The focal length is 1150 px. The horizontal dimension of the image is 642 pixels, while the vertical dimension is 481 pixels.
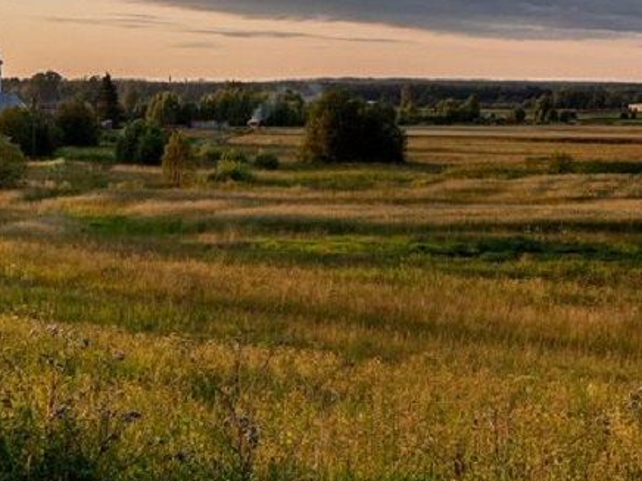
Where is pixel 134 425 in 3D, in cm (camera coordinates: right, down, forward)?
(-125, 125, 765)

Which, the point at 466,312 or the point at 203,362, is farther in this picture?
the point at 466,312

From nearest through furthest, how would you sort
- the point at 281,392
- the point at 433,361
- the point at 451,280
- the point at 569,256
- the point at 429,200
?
the point at 281,392
the point at 433,361
the point at 451,280
the point at 569,256
the point at 429,200

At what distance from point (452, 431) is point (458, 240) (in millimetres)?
33761

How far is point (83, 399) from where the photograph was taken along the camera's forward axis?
781 cm

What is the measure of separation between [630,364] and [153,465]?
15.6 meters

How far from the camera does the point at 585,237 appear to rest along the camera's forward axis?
43893mm

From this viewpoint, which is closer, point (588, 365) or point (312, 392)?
point (312, 392)

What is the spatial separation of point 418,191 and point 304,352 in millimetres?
51132

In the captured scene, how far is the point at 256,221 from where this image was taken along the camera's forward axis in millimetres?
48654

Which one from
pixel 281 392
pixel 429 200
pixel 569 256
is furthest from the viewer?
pixel 429 200

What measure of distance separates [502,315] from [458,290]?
4.49 meters

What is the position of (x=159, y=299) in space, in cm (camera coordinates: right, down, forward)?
(-384, 141, 2725)

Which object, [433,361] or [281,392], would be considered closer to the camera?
[281,392]

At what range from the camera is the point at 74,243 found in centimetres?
3750

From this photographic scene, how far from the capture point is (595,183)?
228ft

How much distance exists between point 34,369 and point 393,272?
24.7 metres

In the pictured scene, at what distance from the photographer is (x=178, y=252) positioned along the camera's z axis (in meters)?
37.7

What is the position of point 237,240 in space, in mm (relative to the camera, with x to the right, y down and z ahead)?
(-3121, 6, 42937)

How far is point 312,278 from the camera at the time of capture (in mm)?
31560

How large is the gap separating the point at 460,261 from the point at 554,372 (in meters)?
19.8

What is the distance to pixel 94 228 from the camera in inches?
1827

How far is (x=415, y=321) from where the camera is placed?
2588 centimetres
